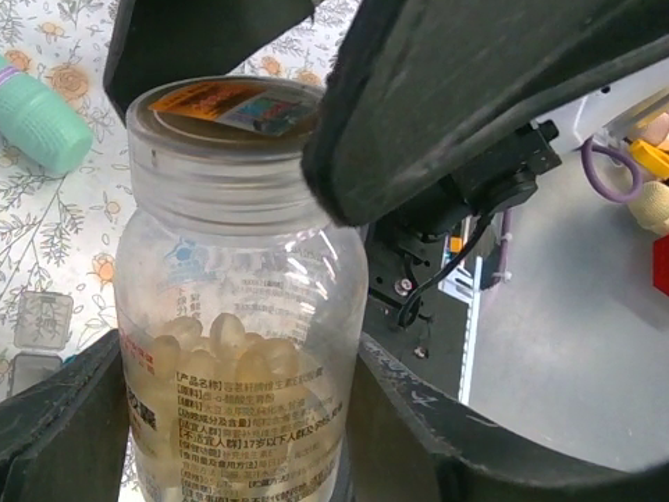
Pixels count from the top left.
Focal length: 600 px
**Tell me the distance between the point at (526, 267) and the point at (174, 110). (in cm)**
54.6 cm or so.

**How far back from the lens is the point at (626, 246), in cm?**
70.2 cm or so.

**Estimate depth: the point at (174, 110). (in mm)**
About 95 mm.

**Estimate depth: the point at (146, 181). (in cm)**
About 9.2 cm from the camera.

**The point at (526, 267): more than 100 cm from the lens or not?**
No

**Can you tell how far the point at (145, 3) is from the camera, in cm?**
10.8 cm, roughly.

